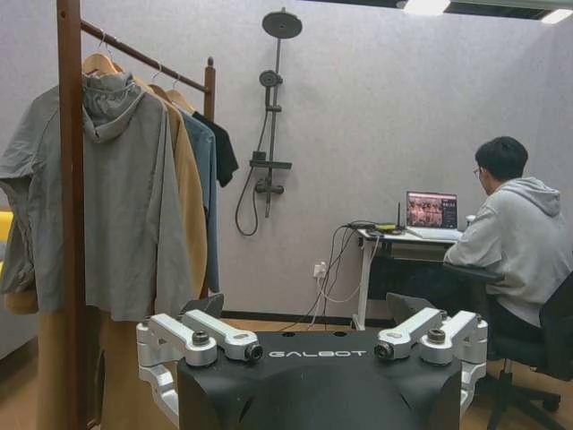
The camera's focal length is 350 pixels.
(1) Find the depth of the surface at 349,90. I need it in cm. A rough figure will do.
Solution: Maybe 238 centimetres.
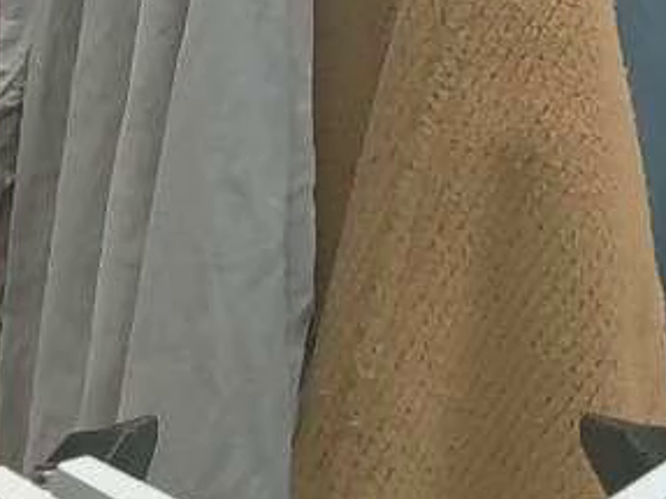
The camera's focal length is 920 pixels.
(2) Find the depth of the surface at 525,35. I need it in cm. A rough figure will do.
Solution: Maybe 28 centimetres.
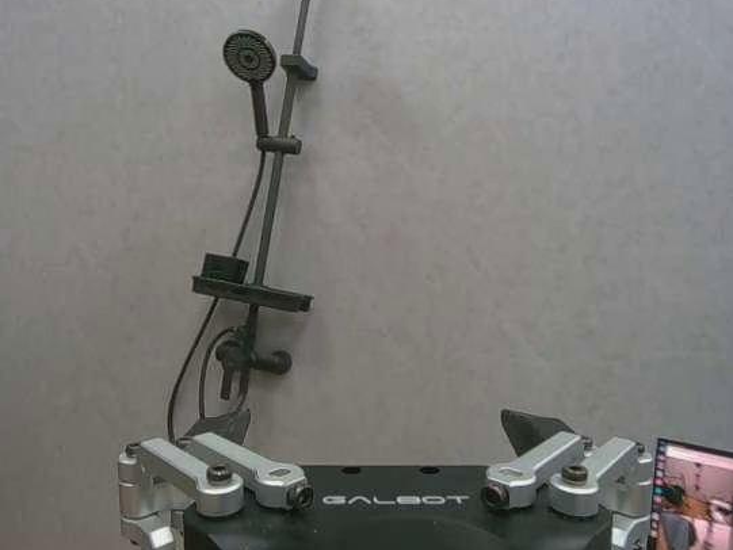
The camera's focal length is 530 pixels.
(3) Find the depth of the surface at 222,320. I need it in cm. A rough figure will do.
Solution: Maybe 138 centimetres.
